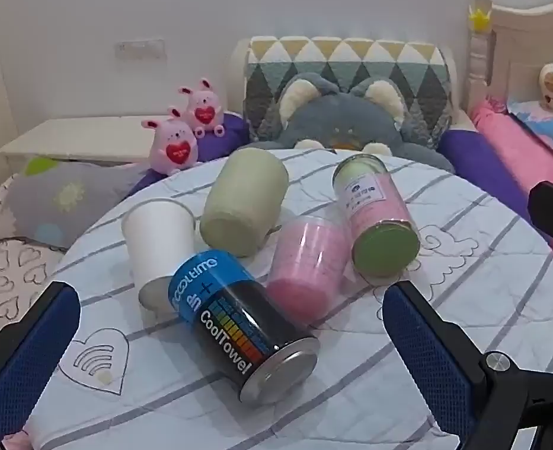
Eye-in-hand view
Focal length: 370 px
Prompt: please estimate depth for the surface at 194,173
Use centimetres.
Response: approximately 50.9 cm

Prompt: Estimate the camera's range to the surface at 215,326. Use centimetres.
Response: approximately 23.1 cm

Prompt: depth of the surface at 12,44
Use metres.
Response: approximately 1.313 m

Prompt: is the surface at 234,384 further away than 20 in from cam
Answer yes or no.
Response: no

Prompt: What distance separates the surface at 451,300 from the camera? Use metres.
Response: approximately 0.304 m

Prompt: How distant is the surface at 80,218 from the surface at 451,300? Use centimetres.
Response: approximately 100.8 cm

